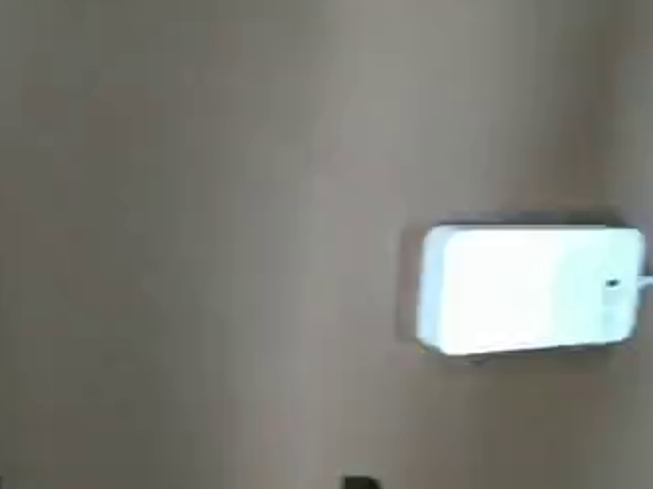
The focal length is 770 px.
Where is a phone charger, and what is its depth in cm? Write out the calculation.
Location: (502, 290)
Opposite edges: (530, 227), (530, 348)
Size in pixels = 348 - 227 = 121 px
Physical size ≈ 8.7 cm
Depth = focal length × physical size / size in pixels = 770 × 8.7 / 121 = 55.4 cm
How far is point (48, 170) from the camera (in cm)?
43.0
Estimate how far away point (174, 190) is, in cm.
46.0
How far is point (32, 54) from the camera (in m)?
0.42
